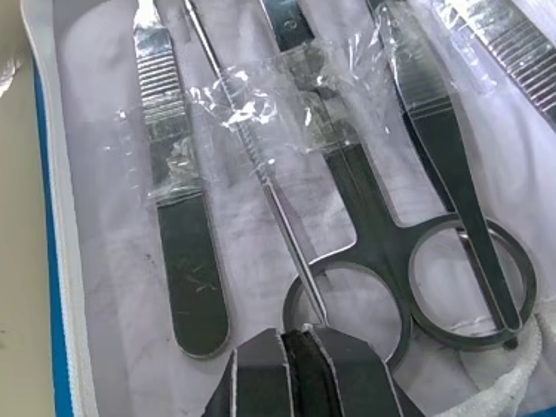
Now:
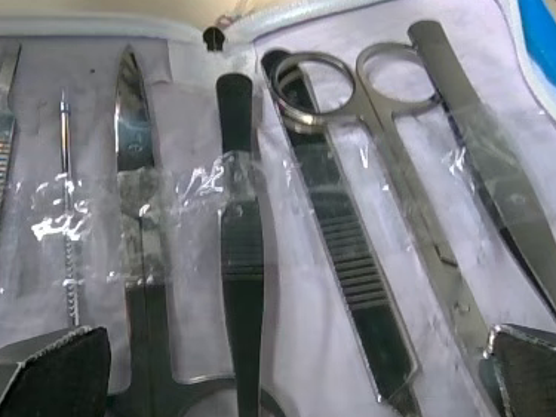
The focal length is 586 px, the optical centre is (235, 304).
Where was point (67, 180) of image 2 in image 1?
[237, 71]
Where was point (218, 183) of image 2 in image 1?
[380, 36]
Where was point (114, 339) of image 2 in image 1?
[328, 204]
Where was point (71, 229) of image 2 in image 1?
[258, 114]
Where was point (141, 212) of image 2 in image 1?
[317, 84]
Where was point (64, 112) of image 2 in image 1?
[211, 15]
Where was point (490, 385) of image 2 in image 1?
out of view
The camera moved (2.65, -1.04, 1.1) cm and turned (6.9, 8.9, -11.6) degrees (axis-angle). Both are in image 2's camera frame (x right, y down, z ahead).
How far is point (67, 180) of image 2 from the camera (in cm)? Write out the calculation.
In image 1: (237, 71)
Lens distortion: small
With the camera's turn undone = (237, 71) rotated by (-6.9, -8.9, 11.6) degrees = (186, 144)
Disparity in x = 186 - 67 = 119 px
Pixels from centre = 186 - 235 = -49 px
Depth = (focal length · move right - pixels from centre · move ahead) / disparity = (586 · 2.65 - (-49) · 1.1) / 119 = (1552.9 - (-53.9)) / 119 = 1606.8 / 119 = 13.5 cm
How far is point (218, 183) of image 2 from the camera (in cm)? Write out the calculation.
In image 1: (380, 36)
Lens distortion: small
With the camera's turn undone = (380, 36) rotated by (-6.9, -8.9, 11.6) degrees = (323, 146)
Disparity in x = 323 - 218 = 105 px
Pixels from centre = 323 - 235 = 88 px
Depth = (focal length · move right - pixels from centre · move ahead) / disparity = (586 · 2.65 - 88 · 1.1) / 105 = (1552.9 - 96.8) / 105 = 1456.1 / 105 = 13.9 cm
